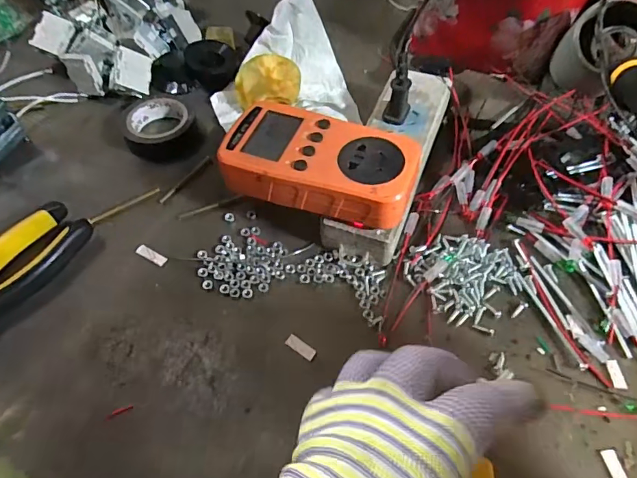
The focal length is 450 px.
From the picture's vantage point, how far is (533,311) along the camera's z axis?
299 mm

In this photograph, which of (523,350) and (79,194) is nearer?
(523,350)

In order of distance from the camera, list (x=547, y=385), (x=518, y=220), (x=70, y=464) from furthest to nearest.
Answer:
(x=518, y=220) → (x=547, y=385) → (x=70, y=464)

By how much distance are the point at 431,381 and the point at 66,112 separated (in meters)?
0.400

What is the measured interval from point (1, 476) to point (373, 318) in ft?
0.753

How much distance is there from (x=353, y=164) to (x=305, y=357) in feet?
0.410

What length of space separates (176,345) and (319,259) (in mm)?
112

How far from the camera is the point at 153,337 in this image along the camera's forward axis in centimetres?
28.9

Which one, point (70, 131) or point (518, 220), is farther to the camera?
point (70, 131)

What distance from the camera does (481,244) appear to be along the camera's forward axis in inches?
12.69

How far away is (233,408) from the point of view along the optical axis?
0.874 ft

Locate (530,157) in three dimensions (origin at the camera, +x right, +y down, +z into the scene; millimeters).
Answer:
(169, -65, 355)

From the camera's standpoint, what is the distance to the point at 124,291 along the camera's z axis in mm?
305

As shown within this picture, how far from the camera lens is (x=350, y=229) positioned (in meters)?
0.298

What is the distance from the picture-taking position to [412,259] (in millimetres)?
316

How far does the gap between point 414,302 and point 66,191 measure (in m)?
0.281

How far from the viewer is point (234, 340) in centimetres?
28.8

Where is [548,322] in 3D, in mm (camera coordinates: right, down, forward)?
(153, 56, 295)

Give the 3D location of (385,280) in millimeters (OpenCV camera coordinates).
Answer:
(46, 29, 309)

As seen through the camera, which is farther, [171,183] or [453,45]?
[453,45]

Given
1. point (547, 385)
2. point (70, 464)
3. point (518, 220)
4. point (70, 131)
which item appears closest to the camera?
point (70, 464)

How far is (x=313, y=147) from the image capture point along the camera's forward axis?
0.291m

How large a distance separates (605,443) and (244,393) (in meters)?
0.210
